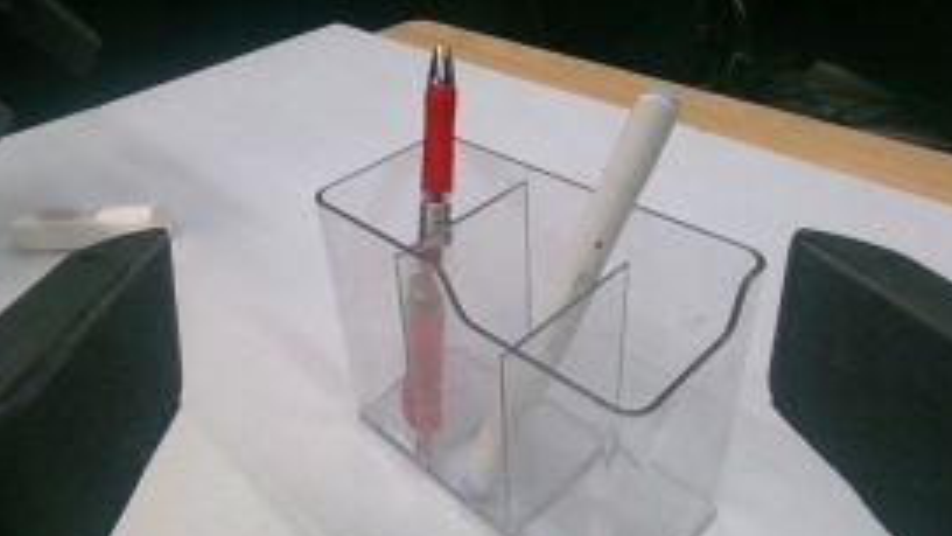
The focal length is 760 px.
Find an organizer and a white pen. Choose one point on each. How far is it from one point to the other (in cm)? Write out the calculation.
Organizer: at (589, 474), depth ≈ 19.7 cm
White pen: at (656, 110), depth ≈ 21.2 cm
Offset across the image ≈ 9.9 cm
Depth offset = 21.2 − 19.7 = 1.5 cm
Straight-line distance = √(offset across the image² + depth offset²) = √(9.9² + 1.5²) = 10.0 cm
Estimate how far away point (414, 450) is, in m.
0.274
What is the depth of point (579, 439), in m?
0.195
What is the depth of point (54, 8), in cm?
40.1
